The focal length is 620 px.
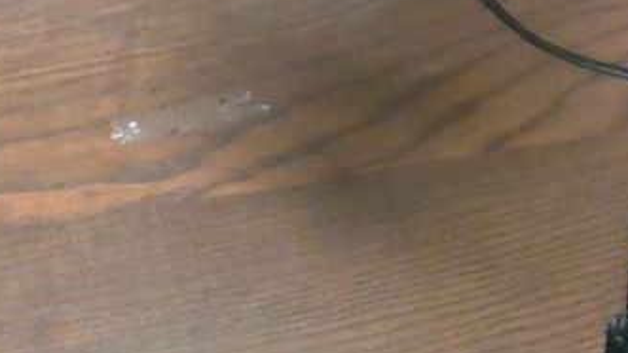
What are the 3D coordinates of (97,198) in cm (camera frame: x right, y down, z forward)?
(-11.0, 1.1, 30.5)

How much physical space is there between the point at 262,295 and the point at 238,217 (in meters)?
0.040

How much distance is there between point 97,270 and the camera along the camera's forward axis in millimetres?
294

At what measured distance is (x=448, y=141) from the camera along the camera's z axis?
0.322m

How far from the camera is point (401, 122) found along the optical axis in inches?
12.75

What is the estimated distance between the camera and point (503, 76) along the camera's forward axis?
1.095 ft

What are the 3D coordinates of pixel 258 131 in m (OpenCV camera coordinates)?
(-0.029, -0.023, 0.319)

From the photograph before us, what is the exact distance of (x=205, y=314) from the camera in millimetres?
290

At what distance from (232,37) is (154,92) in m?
0.052

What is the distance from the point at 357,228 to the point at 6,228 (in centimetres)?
17.6

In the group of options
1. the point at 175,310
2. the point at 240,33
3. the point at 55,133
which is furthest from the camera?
the point at 240,33

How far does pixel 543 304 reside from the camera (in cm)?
29.8

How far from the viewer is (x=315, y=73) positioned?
1.085 ft

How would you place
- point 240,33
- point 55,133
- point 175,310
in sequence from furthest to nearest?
point 240,33 > point 55,133 > point 175,310

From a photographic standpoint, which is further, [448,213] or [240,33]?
[240,33]

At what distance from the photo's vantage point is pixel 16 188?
0.305 m

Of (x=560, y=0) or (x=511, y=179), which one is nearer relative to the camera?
(x=511, y=179)

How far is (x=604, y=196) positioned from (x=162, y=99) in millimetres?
230

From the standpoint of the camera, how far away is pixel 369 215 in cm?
30.8

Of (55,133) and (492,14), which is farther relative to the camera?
(492,14)

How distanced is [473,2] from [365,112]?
0.296ft

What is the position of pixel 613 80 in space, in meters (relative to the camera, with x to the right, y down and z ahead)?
(0.157, -0.050, 0.336)

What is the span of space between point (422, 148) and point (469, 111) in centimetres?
3.3
